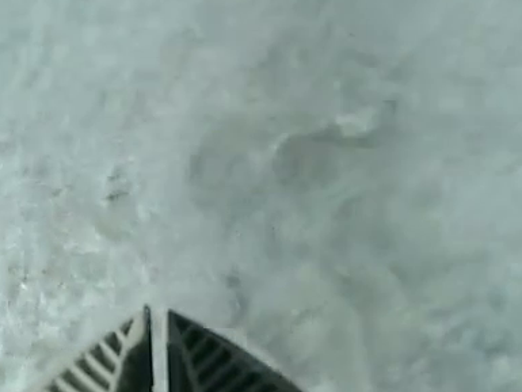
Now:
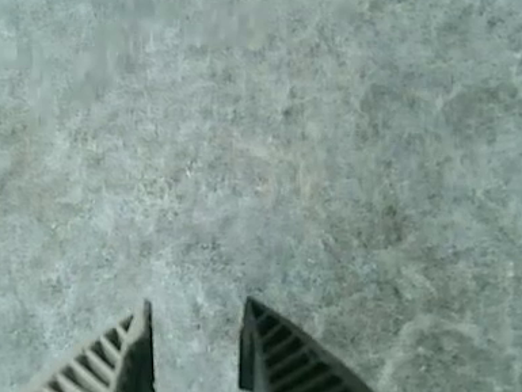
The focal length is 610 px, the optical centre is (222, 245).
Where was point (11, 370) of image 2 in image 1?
out of view
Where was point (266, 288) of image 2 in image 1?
hidden
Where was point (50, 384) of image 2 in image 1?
on the gripper
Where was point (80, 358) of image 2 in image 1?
on the gripper
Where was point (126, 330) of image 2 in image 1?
on the gripper
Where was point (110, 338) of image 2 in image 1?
on the gripper
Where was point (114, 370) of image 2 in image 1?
on the gripper
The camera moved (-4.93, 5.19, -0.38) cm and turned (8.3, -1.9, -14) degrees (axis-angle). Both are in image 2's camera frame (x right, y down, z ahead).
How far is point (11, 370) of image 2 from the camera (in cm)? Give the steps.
Same point in image 1: out of view, so can't triangulate
Depth ≈ 19.2 cm
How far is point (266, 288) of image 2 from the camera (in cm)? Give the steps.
Same point in image 1: hidden, so can't triangulate
Depth ≈ 18.7 cm
